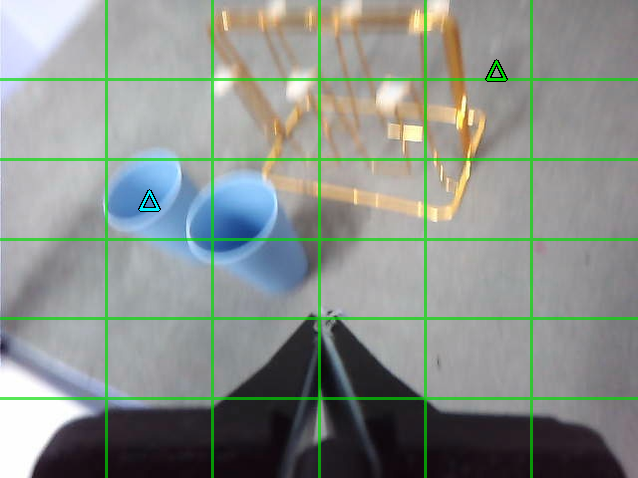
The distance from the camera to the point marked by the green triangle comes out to 491 millimetres.
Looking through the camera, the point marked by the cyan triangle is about 470 millimetres away.
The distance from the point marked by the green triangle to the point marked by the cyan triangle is 398 millimetres.
